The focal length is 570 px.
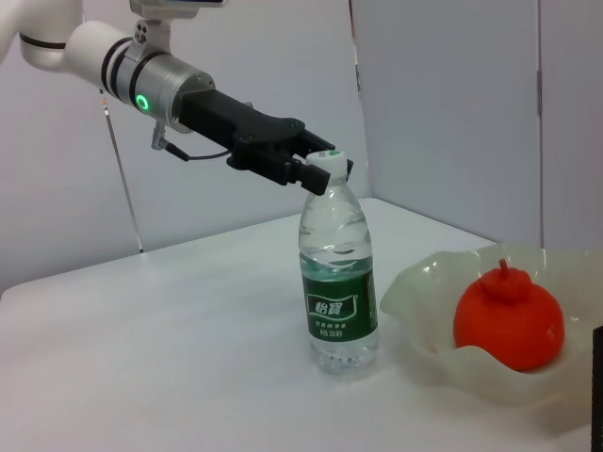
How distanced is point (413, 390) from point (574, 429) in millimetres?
117

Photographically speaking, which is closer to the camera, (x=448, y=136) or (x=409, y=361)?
(x=409, y=361)

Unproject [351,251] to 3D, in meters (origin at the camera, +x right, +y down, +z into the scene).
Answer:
(0.035, 0.019, 0.455)

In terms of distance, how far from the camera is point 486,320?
453mm

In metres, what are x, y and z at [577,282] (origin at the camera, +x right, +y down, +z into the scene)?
(0.241, 0.049, 0.516)

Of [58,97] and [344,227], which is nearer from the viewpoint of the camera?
[344,227]

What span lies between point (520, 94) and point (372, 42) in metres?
0.313

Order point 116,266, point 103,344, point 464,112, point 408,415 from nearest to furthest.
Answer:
point 408,415 < point 103,344 < point 464,112 < point 116,266

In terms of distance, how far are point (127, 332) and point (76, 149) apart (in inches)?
12.74

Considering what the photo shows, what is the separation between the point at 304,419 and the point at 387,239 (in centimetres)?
39.1

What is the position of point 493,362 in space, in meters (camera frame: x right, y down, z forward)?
(0.123, 0.090, 0.383)

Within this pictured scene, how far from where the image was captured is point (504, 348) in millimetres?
442

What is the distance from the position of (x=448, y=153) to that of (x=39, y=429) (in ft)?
1.877

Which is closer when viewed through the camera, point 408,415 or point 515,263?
point 408,415

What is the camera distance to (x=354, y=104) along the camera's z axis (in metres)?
0.954

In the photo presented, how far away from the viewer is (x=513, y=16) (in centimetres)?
60.6

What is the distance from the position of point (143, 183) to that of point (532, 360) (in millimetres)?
616

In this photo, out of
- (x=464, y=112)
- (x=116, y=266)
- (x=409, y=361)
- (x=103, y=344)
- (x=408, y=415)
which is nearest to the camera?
(x=408, y=415)

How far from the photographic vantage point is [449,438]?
0.396 meters

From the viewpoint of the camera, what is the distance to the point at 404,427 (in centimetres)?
41.3

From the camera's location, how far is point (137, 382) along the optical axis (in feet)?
1.715

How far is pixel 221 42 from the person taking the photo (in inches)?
33.30

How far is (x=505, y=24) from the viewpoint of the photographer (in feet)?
2.030
